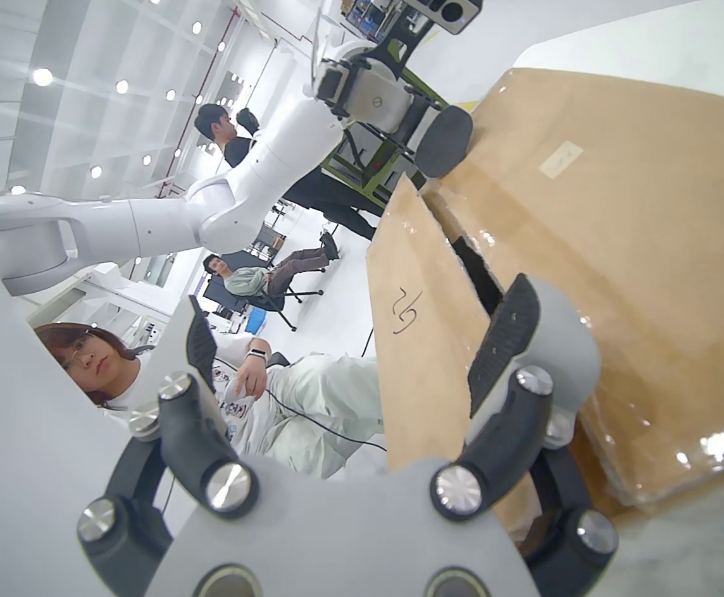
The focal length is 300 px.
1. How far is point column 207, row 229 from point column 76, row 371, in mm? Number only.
519
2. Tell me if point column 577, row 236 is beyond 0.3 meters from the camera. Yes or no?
No.
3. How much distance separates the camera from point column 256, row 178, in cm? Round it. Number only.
45
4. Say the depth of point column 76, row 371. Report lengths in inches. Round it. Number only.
26
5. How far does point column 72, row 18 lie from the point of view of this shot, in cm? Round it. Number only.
278
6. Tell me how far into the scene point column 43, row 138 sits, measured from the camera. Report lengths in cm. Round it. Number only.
326
